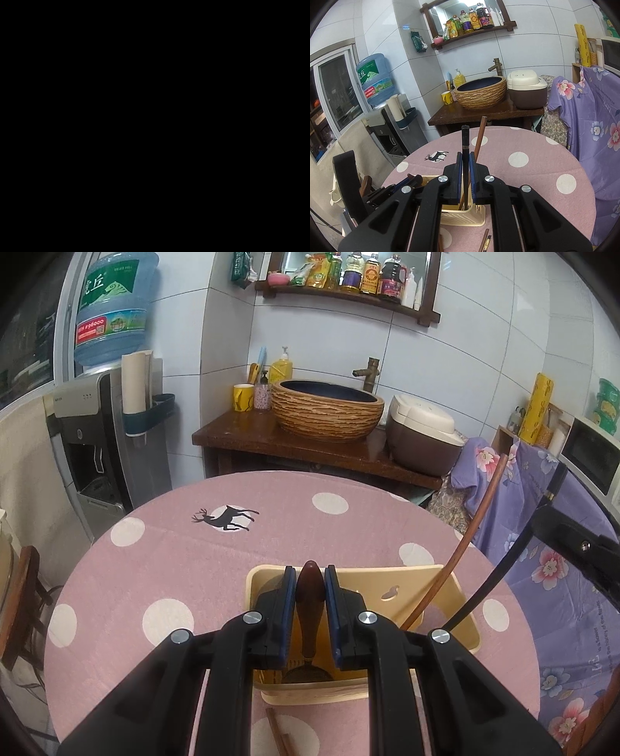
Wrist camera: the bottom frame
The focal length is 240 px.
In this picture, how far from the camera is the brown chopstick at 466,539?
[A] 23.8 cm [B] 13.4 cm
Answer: [B]
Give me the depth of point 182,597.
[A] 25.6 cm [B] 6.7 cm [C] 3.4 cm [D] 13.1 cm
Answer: [A]
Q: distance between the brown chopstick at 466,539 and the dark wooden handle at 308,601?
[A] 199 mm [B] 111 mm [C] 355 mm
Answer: [B]
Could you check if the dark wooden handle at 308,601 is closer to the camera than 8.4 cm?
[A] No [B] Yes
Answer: [A]
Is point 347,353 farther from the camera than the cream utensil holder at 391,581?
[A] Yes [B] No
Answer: [A]
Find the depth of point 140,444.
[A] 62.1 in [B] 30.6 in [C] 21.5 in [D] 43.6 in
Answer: [C]
